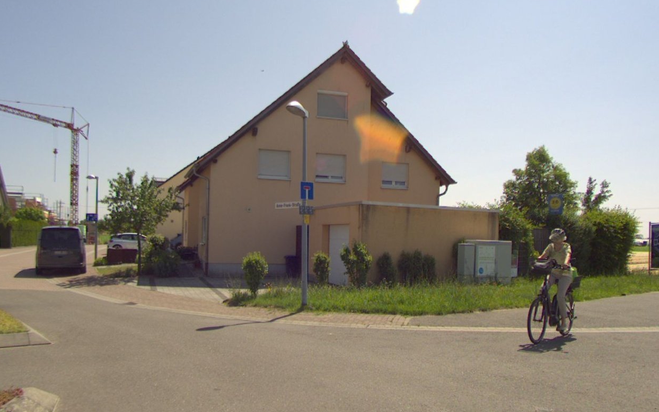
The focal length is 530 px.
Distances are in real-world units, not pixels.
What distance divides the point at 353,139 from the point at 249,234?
6245mm

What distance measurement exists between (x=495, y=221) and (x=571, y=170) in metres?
7.67

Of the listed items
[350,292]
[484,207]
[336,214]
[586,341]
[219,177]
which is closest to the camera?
[586,341]

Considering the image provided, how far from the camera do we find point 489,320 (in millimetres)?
10819

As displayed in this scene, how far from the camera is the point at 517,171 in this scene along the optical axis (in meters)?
25.9

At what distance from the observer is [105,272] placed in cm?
2182

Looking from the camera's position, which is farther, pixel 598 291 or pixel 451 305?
pixel 598 291

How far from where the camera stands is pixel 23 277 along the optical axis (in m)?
19.8

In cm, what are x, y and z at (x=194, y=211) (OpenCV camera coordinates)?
(-846, 34, 3233)

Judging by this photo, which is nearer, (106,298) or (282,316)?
(282,316)

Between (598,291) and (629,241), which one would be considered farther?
(629,241)

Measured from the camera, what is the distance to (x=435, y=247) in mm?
17752

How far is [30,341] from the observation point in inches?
291

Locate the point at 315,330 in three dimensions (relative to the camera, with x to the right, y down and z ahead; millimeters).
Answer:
(-257, 2182, 9507)

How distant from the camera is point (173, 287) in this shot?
58.7 feet

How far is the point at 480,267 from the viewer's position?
17.6 meters

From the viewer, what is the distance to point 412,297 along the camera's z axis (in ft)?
40.7

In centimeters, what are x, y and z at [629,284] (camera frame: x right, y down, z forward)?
(966, 248, 1775)

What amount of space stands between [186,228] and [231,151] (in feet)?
45.8

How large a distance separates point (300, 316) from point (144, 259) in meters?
12.6

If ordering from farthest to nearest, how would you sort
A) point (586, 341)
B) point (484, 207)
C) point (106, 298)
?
point (484, 207)
point (106, 298)
point (586, 341)

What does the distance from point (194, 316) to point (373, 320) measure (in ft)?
13.1

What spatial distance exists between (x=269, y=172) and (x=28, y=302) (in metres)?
11.7
